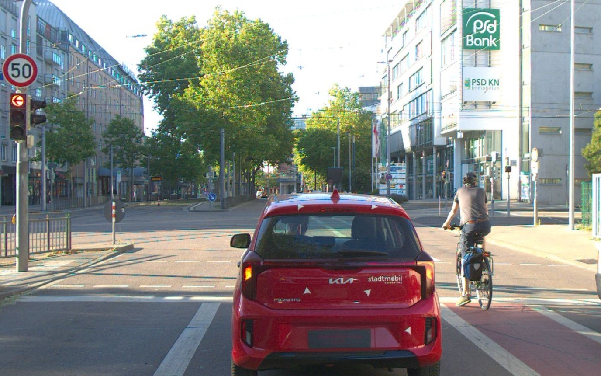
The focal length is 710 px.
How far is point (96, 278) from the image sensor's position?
40.6 ft

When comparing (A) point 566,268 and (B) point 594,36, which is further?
(B) point 594,36

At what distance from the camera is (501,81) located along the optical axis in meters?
66.2

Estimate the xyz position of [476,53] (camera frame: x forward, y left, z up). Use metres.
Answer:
(65.90, -16.67, 12.10)

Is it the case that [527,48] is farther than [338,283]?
Yes

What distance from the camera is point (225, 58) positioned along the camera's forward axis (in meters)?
63.9

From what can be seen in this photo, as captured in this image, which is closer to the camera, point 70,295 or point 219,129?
point 70,295

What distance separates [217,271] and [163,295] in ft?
10.2

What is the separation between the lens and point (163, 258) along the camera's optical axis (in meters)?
16.0

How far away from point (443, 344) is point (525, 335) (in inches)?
113

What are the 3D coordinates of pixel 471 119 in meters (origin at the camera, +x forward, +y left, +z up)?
(65.97, -16.24, 6.24)

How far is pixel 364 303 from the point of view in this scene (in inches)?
199

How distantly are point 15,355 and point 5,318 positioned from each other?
6.70 feet

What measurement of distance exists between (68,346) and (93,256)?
9.14 meters

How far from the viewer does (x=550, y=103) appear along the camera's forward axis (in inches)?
2409

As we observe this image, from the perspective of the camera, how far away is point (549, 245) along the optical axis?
19080mm

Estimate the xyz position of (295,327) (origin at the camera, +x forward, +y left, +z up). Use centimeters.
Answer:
(505, 3, -95)

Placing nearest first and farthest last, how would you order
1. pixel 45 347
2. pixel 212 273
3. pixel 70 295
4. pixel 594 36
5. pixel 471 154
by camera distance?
1. pixel 45 347
2. pixel 70 295
3. pixel 212 273
4. pixel 594 36
5. pixel 471 154

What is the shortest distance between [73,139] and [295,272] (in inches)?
2450

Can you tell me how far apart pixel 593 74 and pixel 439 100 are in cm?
1718

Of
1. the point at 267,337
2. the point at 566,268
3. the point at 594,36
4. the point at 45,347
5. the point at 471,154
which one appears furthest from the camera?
the point at 471,154

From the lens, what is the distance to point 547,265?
15207 millimetres

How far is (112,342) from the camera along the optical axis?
7.29 metres
